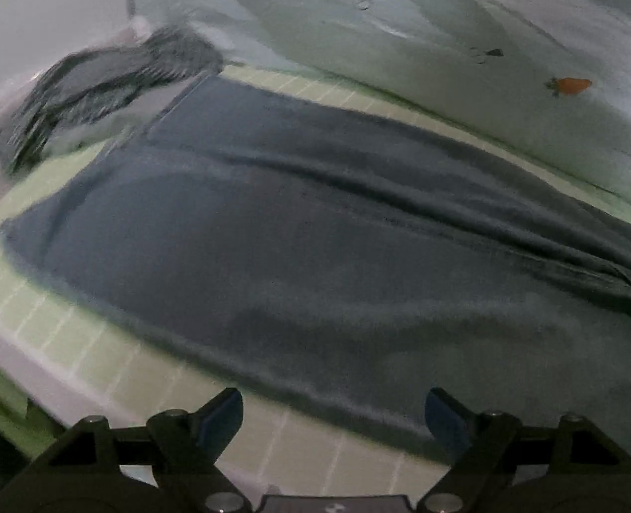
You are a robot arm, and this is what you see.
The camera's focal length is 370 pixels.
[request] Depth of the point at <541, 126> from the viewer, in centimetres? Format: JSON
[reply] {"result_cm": 46.6}
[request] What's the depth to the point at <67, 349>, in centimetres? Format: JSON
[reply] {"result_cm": 21.6}
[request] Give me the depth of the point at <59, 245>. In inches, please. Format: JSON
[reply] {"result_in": 11.2}
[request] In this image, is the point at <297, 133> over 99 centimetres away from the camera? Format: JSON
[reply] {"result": false}
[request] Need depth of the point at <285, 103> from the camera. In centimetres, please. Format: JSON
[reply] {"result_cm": 49.8}
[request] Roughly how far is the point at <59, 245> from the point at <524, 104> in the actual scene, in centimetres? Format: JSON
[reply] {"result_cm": 61.6}
